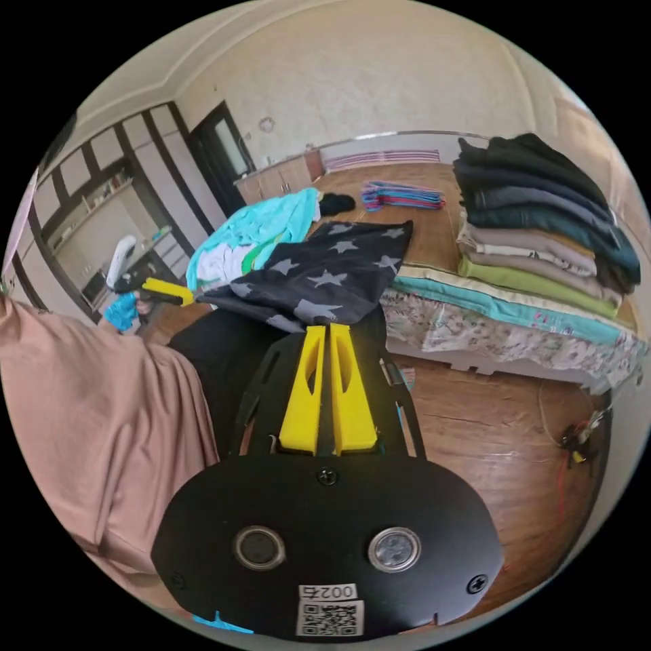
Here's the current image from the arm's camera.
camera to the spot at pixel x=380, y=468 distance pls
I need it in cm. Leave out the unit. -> 4.6
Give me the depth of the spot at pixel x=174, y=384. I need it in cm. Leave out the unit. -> 20.2
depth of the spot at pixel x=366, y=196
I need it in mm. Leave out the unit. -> 741
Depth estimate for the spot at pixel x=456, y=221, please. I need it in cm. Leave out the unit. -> 58.5
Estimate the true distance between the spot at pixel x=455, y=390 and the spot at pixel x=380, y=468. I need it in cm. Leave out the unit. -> 98.5
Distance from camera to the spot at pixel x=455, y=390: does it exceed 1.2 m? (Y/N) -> N
